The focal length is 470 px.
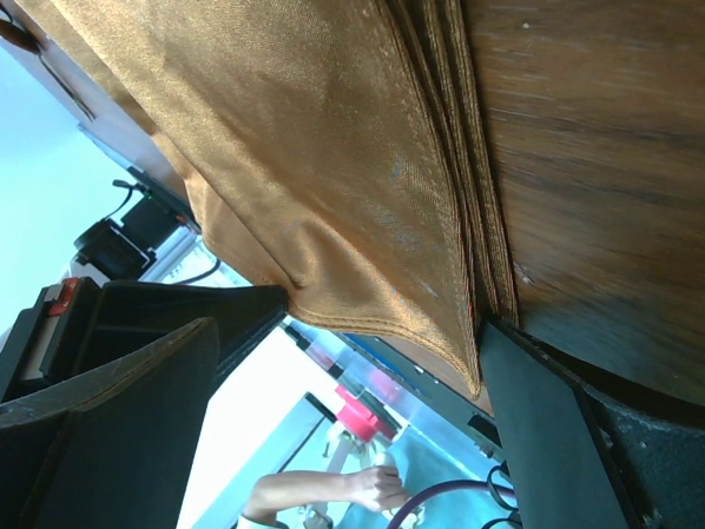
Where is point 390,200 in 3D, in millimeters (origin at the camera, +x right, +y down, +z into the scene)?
(10, -16, 117)

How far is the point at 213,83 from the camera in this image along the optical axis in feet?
0.446

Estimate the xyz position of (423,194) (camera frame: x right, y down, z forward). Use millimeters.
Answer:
(16, -16, 104)

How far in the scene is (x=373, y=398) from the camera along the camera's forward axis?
3.489 ft

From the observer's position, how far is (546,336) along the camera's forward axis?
0.134 metres

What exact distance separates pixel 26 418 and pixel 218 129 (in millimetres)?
116

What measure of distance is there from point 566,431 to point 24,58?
2.394 feet

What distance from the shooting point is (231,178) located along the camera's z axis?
179mm

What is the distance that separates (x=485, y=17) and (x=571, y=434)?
0.244ft

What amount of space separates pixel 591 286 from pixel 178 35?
0.125 m

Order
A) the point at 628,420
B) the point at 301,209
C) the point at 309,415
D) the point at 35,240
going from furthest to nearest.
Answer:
the point at 309,415
the point at 35,240
the point at 301,209
the point at 628,420

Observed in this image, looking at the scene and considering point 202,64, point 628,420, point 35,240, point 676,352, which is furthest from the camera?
point 35,240

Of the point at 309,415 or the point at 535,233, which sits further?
the point at 309,415

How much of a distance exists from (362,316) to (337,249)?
0.034m

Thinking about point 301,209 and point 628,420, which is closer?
point 628,420

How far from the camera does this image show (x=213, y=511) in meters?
2.649

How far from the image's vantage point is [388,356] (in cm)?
38.0

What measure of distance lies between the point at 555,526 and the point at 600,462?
27 mm

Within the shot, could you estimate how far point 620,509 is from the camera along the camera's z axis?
7.1 cm

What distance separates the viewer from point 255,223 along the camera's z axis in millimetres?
189

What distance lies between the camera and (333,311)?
198 mm

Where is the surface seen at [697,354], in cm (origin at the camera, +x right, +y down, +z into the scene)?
(6.8, 1.8, 9.0)

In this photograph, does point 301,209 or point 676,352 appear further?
point 301,209
